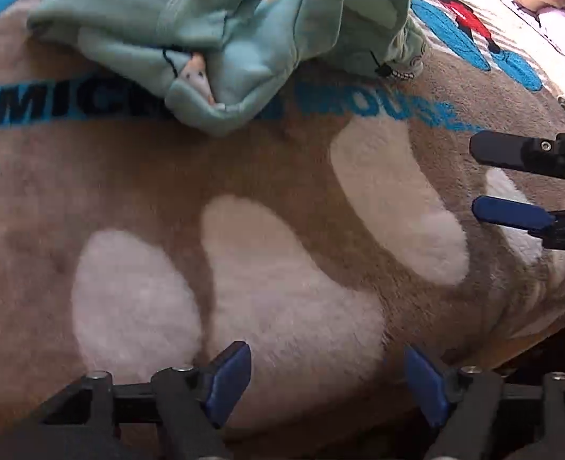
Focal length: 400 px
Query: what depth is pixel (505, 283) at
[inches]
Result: Roughly 9.3 in from the viewpoint.
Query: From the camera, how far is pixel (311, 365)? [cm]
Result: Around 16.8 cm.
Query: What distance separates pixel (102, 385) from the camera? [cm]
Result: Around 8.7 cm.
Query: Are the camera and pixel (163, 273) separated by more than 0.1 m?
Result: yes
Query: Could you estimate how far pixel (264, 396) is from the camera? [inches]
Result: Maybe 6.2 in.
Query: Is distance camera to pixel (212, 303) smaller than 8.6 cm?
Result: no
